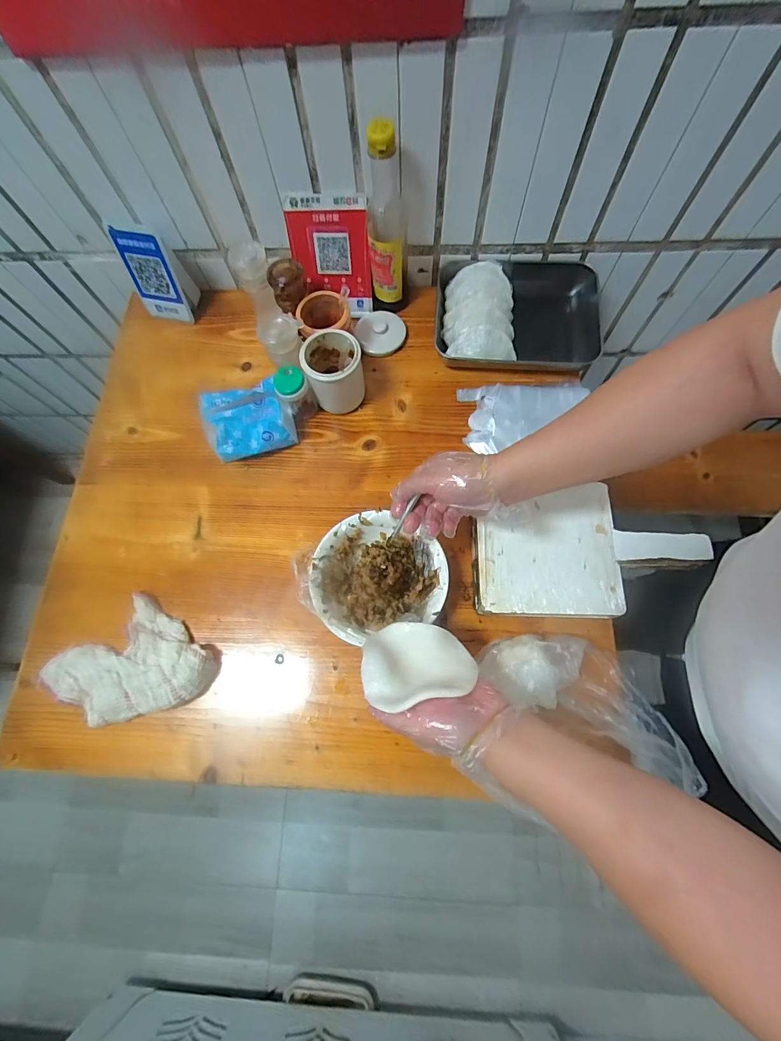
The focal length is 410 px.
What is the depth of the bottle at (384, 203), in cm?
60.0
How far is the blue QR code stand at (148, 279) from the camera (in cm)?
67.2
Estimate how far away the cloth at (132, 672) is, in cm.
52.9
